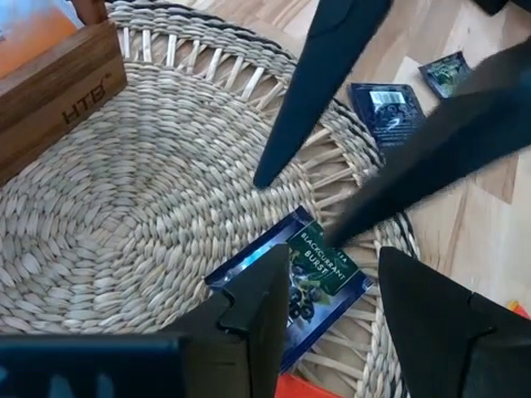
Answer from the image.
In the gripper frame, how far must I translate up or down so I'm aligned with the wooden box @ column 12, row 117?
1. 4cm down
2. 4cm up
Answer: 2
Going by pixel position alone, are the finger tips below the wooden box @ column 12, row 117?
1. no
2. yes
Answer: 2
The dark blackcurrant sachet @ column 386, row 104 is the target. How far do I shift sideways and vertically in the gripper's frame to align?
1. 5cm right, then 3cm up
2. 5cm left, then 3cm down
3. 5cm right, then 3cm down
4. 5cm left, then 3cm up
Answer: 1
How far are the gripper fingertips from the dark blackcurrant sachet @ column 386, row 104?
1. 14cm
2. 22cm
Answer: 2
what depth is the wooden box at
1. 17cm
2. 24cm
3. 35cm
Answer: 1
